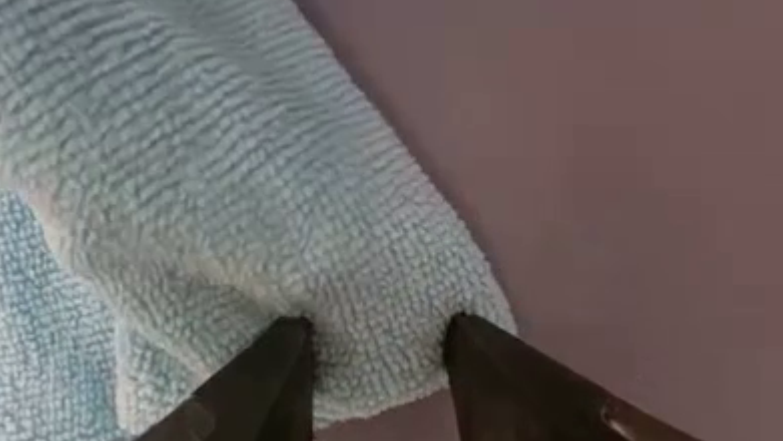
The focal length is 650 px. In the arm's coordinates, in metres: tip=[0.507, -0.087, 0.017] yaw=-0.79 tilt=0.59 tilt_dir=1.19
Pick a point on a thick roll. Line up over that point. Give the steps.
Thick roll: at (137, 129)
Going straight down, the gripper lands at: (381, 349)
Offset right in the picture: about -0.035 m
Offset up in the picture: about 0.034 m
Picture right, in the arm's axes = (cos(yaw), sin(yaw)) = (cos(-0.79), sin(-0.79)) = (0.704, -0.710)
Picture up, in the arm's axes = (-sin(yaw), cos(yaw)) = (0.710, 0.704)
Move = offset right * picture right + offset up * picture up = -0.035 * (0.704, -0.710) + 0.034 * (0.710, 0.704) = (-0.001, 0.049) m
Goal = tip + move = (0.507, -0.087) + (-0.001, 0.049) = (0.506, -0.038) m
Length of the move = sqrt((-0.001)^2 + 0.049^2) = 0.049 m
Lined up to begin with (within 0.02 m)? 0.049 >= 0.02, so no
